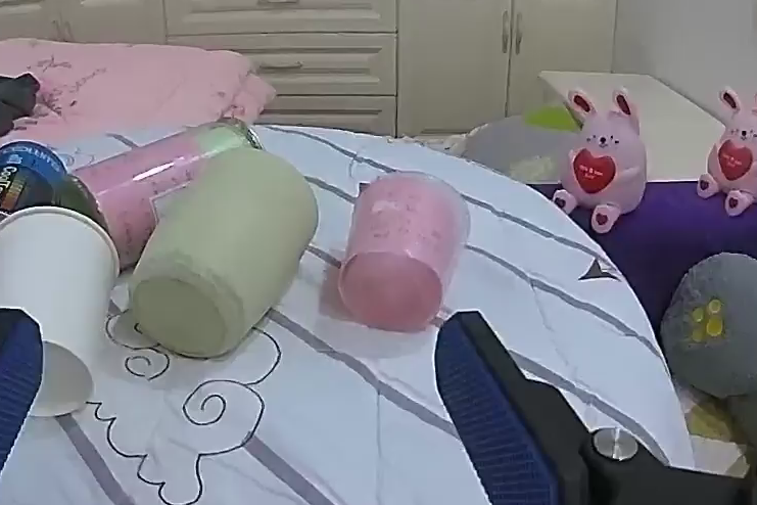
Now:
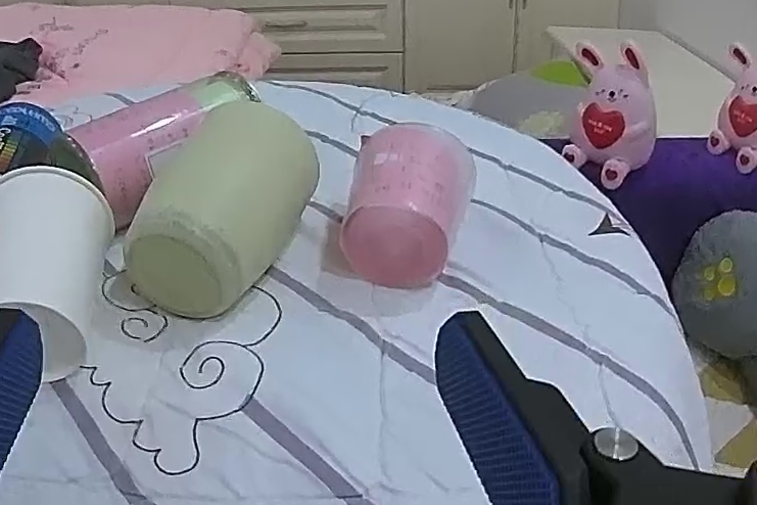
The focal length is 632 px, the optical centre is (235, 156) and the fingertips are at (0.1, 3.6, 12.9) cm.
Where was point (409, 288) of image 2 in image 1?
[405, 332]
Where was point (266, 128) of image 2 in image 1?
[267, 174]
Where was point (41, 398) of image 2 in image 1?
[47, 431]
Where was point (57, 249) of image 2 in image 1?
[64, 288]
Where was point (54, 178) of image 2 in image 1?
[61, 218]
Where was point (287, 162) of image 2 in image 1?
[287, 207]
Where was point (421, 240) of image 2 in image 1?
[417, 285]
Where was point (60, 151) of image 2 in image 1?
[66, 192]
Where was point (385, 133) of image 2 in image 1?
[383, 181]
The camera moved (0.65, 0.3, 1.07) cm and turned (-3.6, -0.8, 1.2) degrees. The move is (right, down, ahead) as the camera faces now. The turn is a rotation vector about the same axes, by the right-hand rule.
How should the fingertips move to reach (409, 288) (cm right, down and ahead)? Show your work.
In image 1: (405, 332)
Lens distortion: small
Corrected for the turn = (405, 332) rotated by (3.6, 0.8, -1.2) degrees = (415, 287)
Disparity in x = 415 - 409 = 6 px, too small to triangulate
Depth ≈ 29.7 cm
Right of the camera ≈ 8.5 cm
Down from the camera ≈ 6.5 cm
Offset = (right, down, depth) - fingertips = (8.5, 6.5, 29.7) - (0.1, 3.6, 12.9) = (8.4, 2.9, 16.8) cm
Between the fingers? no
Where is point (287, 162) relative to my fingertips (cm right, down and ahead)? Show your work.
In image 1: (287, 207)
Lens distortion: small
Corrected for the turn = (287, 207) rotated by (3.6, 0.8, -1.2) degrees = (296, 166)
Disparity in x = 296 - 287 = 9 px, too small to triangulate
Depth ≈ 32.0 cm
Right of the camera = (x - centre x) · depth / focal length = (287 - 235) · 32.0 / 632 = 2.6 cm
Down from the camera = (y - centre y) · depth / focal length = (162 - 156) · 32.0 / 632 = 0.3 cm
Offset = (right, down, depth) - fingertips = (2.6, 0.3, 32.0) - (0.1, 3.6, 12.9) = (2.5, -3.3, 19.1) cm
Between the fingers? no
